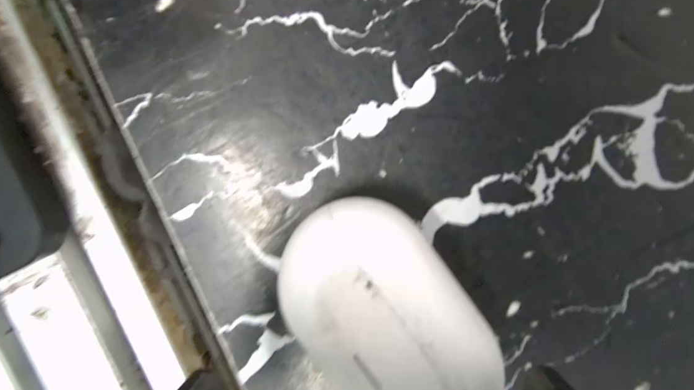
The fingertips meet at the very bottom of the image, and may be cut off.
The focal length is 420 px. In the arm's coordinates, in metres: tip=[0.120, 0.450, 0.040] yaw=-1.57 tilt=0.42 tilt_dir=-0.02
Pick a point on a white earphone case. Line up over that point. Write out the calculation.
White earphone case: at (389, 327)
Where the gripper would land: (376, 380)
Offset right in the picture ≈ 0.003 m
Offset up in the picture ≈ 0.011 m
Picture right, in the arm's axes = (cos(yaw), sin(yaw)) = (cos(-1.57), sin(-1.57)) = (0.001, -1.000)
Picture up, in the arm's axes = (-sin(yaw), cos(yaw)) = (1.000, 0.001)
Move = offset right * picture right + offset up * picture up = 0.003 * (0.001, -1.000) + 0.011 * (1.000, 0.001) = (0.011, -0.003) m
New position = tip + move = (0.120, 0.450) + (0.011, -0.003) = (0.131, 0.447) m
Length of the move = sqrt(0.011^2 + (-0.003)^2) = 0.011 m
Lined up already (within 0.02 m)? 0.011 < 0.02, so yes
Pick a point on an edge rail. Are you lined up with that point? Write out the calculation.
Edge rail: at (104, 161)
Where the gripper would land: (376, 380)
Offset right in the picture ≈ -0.077 m
Offset up in the picture ≈ 0.046 m
Picture right, in the arm's axes = (cos(yaw), sin(yaw)) = (cos(-1.57), sin(-1.57)) = (0.001, -1.000)
Picture up, in the arm's axes = (-sin(yaw), cos(yaw)) = (1.000, 0.001)
Move = offset right * picture right + offset up * picture up = -0.077 * (0.001, -1.000) + 0.046 * (1.000, 0.001) = (0.046, 0.077) m
New position = tip + move = (0.120, 0.450) + (0.046, 0.077) = (0.166, 0.527) m
Length of the move = sqrt(0.046^2 + 0.077^2) = 0.090 m
Lined up (within 0.02 m)? 0.090 >= 0.02, so no
